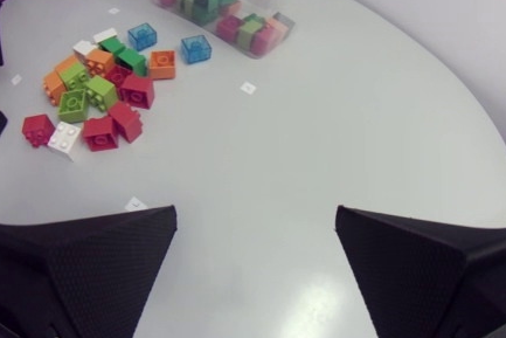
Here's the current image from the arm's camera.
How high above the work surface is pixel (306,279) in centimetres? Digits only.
0.0

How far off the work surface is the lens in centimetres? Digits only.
24.7

